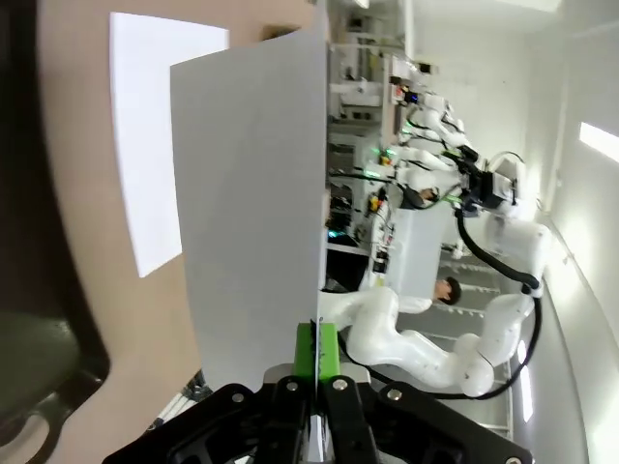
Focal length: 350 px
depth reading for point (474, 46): 4.28 m
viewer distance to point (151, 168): 0.37 m
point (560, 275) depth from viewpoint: 2.91 m
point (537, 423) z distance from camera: 2.40 m
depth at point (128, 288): 0.36 m
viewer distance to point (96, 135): 0.29 m
